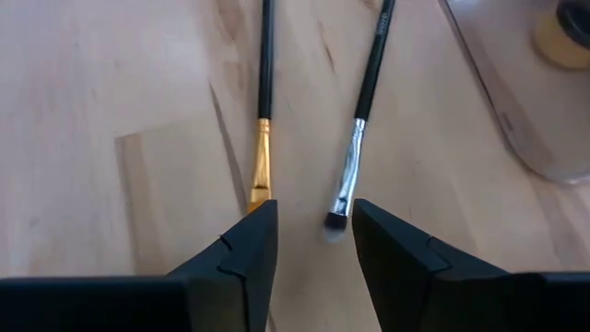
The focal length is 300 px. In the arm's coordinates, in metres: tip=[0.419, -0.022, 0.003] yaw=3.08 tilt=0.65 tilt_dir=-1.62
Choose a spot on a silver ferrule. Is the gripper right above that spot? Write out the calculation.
Silver ferrule: pixel (348, 180)
Going straight down, the gripper lands at: (320, 218)
Error right in the picture ~ 0.012 m
Error up in the picture ~ 0.016 m
Picture right, in the arm's axes = (cos(yaw), sin(yaw)) = (cos(3.08), sin(3.08)) = (-0.998, 0.062)
Picture up, in the arm's axes = (-sin(yaw), cos(yaw)) = (-0.062, -0.998)
Move = error right * picture right + error up * picture up = 0.012 * (-0.998, 0.062) + 0.016 * (-0.062, -0.998) = (-0.013, -0.015) m
Goal = tip + move = (0.419, -0.022) + (-0.013, -0.015) = (0.406, -0.037) m
Distance to move = sqrt((-0.013)**2 + (-0.015)**2) = 0.01985 m
Lined up (within 0.02 m)? 0.01985 < 0.02, so yes
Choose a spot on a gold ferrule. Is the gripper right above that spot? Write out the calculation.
Gold ferrule: pixel (261, 166)
Going straight down, the gripper lands at: (320, 218)
Error right in the picture ~ -0.024 m
Error up in the picture ~ 0.021 m
Picture right, in the arm's axes = (cos(yaw), sin(yaw)) = (cos(3.08), sin(3.08)) = (-0.998, 0.062)
Picture up, in the arm's axes = (-sin(yaw), cos(yaw)) = (-0.062, -0.998)
Move = error right * picture right + error up * picture up = -0.024 * (-0.998, 0.062) + 0.021 * (-0.062, -0.998) = (0.023, -0.022) m
Goal = tip + move = (0.419, -0.022) + (0.023, -0.022) = (0.442, -0.044) m
Distance to move = sqrt(0.023**2 + (-0.022)**2) = 0.032 m
Lined up (within 0.02 m)? 0.032 >= 0.02, so no
